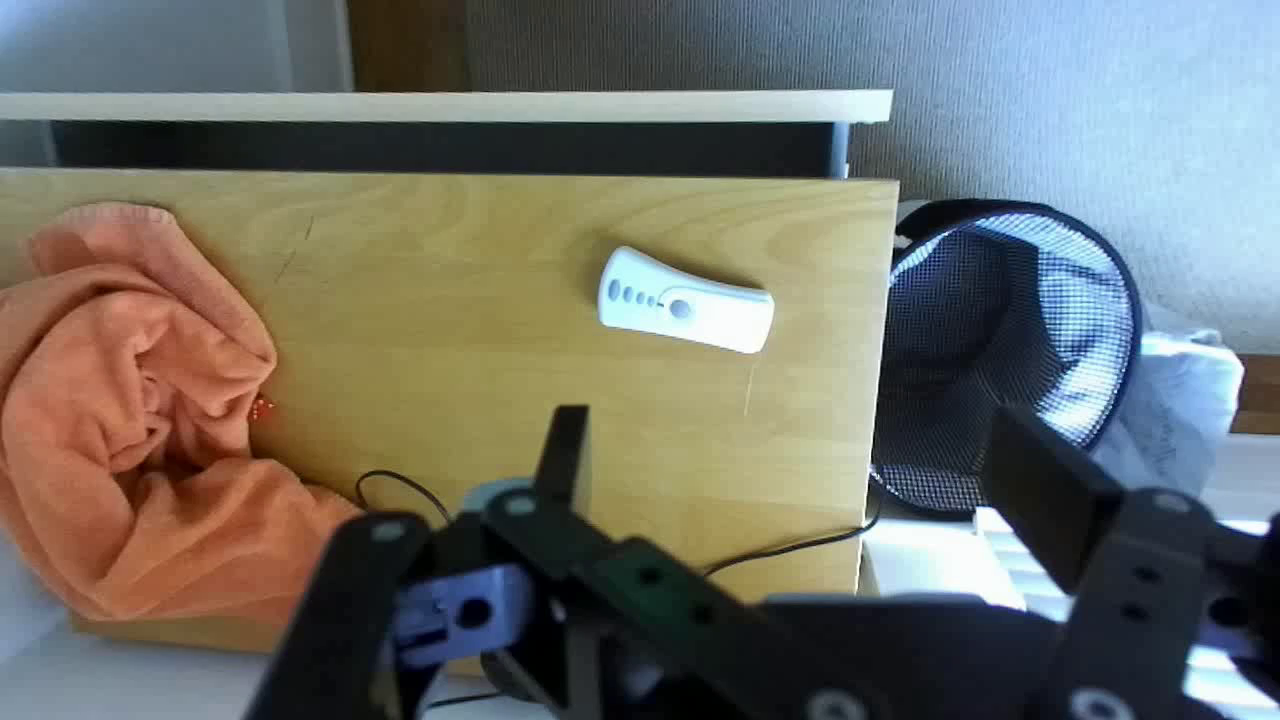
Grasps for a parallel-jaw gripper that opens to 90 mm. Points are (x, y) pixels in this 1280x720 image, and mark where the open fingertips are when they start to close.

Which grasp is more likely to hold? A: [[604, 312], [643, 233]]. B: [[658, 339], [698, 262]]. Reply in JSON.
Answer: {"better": "B", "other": "finger_hits_object"}

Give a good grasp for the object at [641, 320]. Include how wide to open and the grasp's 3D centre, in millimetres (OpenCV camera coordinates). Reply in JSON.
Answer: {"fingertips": [[676, 340], [695, 258]], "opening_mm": 67, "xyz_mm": [32, -48, 569]}

